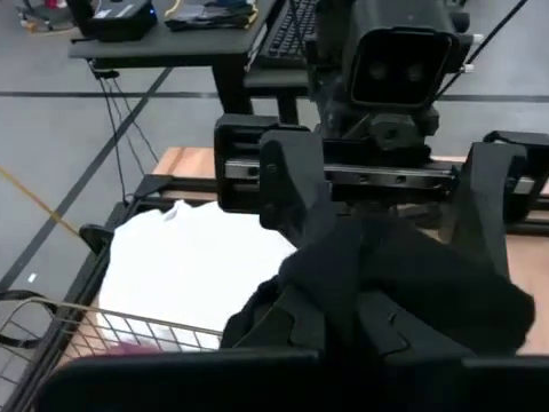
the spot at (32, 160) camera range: 238 cm
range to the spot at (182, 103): 260 cm
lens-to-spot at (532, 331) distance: 45 cm
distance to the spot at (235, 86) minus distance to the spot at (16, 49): -276 cm
